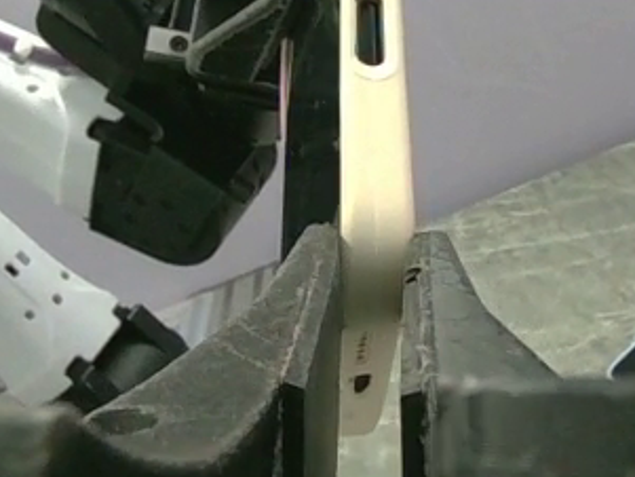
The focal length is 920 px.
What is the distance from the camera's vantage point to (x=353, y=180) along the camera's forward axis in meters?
0.146

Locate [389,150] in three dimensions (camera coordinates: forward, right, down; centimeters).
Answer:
(14.9, 1.2, -1.4)

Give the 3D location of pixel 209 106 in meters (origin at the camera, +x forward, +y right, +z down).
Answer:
(0.395, -0.045, -0.057)

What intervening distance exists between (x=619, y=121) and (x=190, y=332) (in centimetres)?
43.0

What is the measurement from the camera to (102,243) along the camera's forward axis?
867 mm

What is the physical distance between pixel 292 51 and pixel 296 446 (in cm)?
17.2

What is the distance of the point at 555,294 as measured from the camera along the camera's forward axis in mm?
657

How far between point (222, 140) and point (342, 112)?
10.06 inches

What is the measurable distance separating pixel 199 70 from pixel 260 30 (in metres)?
0.038

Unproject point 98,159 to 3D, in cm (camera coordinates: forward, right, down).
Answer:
(41.4, -9.5, -3.6)

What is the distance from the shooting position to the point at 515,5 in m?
0.753

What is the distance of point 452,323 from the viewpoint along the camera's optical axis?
3.92 inches

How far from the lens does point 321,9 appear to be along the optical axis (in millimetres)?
219

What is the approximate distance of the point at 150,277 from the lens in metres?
0.888

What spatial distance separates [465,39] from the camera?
76.7 cm

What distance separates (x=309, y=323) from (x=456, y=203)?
75.1cm

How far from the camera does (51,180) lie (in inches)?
17.06

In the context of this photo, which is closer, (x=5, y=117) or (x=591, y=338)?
(x=5, y=117)

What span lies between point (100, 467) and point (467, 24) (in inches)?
29.70
